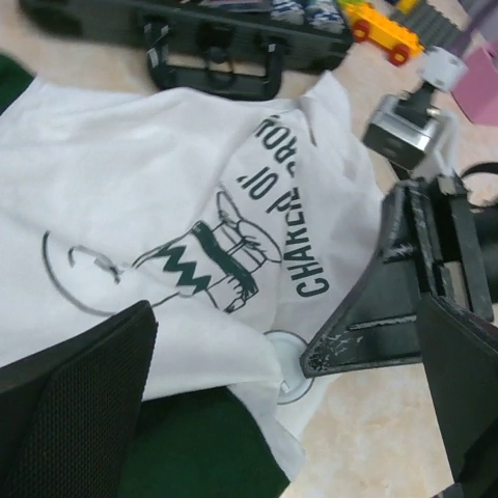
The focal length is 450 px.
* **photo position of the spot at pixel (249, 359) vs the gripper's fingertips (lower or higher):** lower
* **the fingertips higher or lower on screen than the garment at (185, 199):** lower
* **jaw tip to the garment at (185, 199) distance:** 249 millimetres
